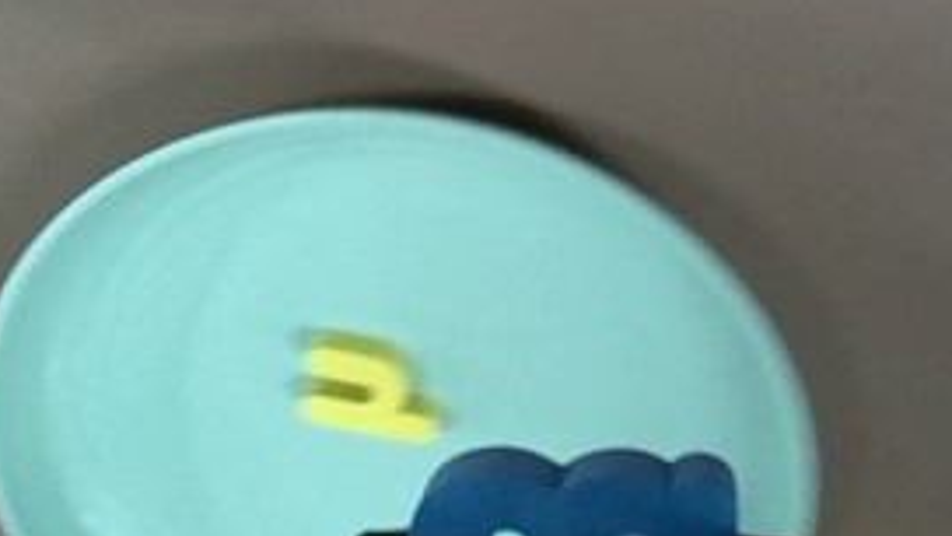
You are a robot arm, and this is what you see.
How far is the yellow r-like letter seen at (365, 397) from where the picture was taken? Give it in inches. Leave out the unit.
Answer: 13
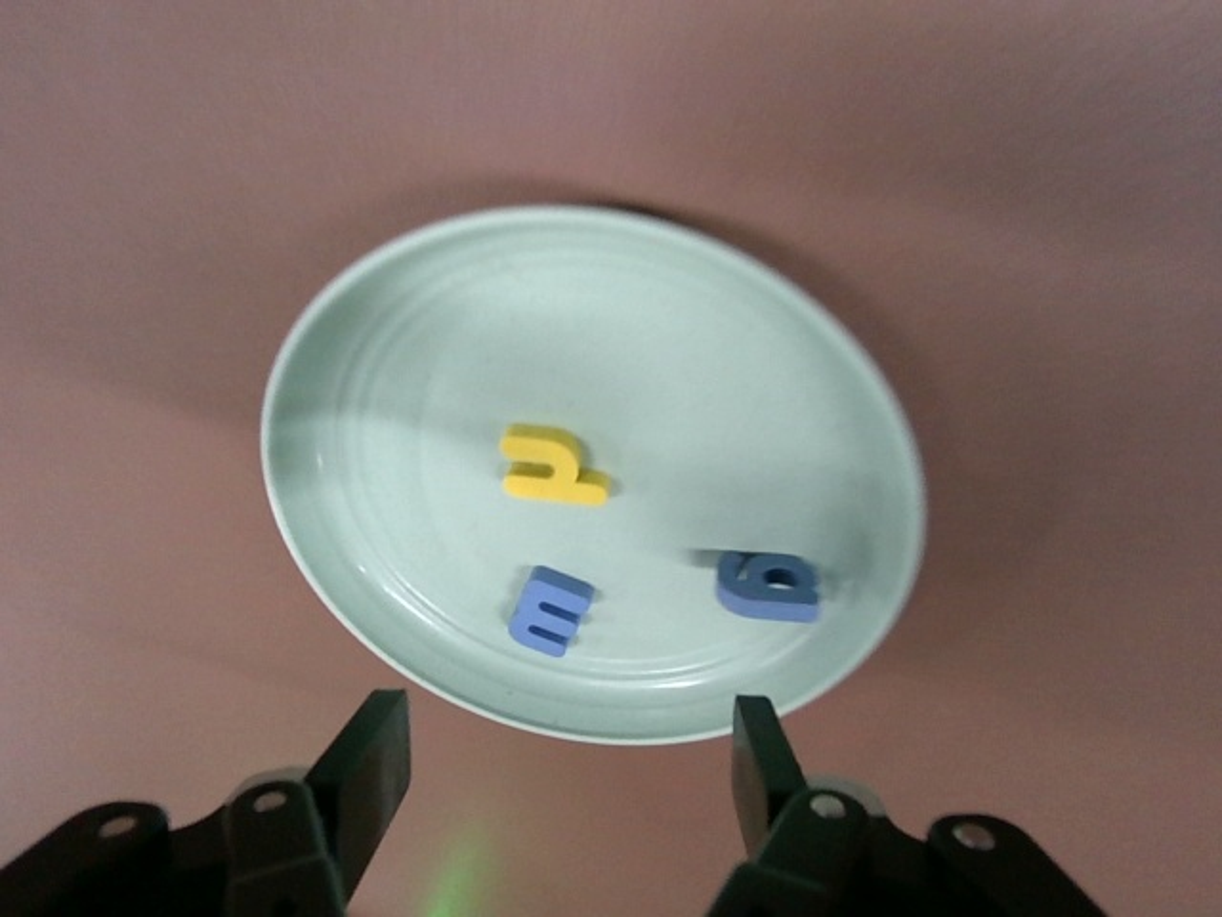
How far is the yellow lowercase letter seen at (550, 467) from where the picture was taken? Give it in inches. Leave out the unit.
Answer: 9
